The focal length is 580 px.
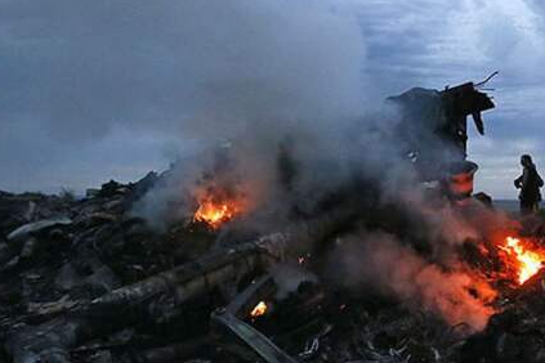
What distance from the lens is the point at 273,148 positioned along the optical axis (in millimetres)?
11592

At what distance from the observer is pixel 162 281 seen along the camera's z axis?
8.04 meters

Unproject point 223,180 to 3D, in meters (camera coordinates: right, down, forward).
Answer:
(-0.93, -0.01, 11.23)

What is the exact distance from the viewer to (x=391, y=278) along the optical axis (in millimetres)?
9646

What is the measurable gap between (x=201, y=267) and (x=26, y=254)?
15.1ft

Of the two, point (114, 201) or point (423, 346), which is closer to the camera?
point (423, 346)

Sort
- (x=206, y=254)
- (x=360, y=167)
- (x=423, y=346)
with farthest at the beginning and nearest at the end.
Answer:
(x=360, y=167)
(x=206, y=254)
(x=423, y=346)

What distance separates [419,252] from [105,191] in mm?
10002

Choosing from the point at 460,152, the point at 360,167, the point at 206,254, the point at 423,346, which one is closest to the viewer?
the point at 423,346

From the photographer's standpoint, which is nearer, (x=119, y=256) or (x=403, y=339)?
(x=403, y=339)

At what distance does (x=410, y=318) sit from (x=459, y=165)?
480 centimetres

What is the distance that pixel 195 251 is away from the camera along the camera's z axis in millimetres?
9980

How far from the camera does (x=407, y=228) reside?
10.6m

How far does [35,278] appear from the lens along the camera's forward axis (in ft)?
35.1

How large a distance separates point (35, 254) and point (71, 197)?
9804mm

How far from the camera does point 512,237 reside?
10331mm

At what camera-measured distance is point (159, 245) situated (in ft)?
32.9

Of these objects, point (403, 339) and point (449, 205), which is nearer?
point (403, 339)

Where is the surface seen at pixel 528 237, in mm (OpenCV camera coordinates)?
(4663, 1021, 10359)

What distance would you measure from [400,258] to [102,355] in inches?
207

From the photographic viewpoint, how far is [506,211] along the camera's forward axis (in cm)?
1296

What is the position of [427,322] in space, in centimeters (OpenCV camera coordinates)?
(229, 209, 854)

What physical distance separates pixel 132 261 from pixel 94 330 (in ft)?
8.56
